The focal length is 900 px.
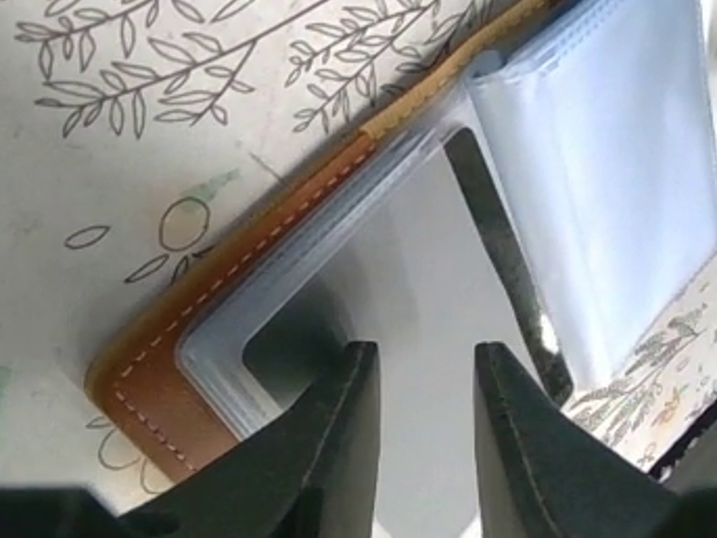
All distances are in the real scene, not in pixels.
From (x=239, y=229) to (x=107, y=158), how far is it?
0.026 meters

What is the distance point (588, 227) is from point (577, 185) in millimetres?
12

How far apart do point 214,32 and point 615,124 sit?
0.282 feet

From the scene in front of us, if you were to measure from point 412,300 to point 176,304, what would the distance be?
4.3 cm

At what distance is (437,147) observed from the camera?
151mm

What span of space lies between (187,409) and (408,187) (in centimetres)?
5.0

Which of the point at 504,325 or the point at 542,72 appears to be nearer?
the point at 542,72

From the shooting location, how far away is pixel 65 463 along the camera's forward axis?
0.139 m

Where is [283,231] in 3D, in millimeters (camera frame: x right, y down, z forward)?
(-11, -6, 143)

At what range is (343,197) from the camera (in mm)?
145

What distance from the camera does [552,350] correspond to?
199mm

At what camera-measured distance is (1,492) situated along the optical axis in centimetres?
3.6

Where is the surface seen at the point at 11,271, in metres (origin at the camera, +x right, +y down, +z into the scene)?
(-0.044, 0.000, 0.120)

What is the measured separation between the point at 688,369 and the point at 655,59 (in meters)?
0.137

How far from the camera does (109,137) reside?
121 millimetres

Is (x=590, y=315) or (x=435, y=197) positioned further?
(x=590, y=315)

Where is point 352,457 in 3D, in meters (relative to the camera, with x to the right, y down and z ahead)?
(0.000, 0.023, 0.110)

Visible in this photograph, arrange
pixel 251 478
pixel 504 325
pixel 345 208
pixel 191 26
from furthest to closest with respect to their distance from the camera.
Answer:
pixel 504 325, pixel 345 208, pixel 191 26, pixel 251 478

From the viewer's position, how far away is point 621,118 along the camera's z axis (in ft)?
0.570

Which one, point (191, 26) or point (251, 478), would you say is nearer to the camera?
point (251, 478)

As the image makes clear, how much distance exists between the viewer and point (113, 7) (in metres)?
0.114

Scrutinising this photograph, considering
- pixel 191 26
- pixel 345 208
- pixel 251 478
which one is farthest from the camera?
pixel 345 208

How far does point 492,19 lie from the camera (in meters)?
0.157
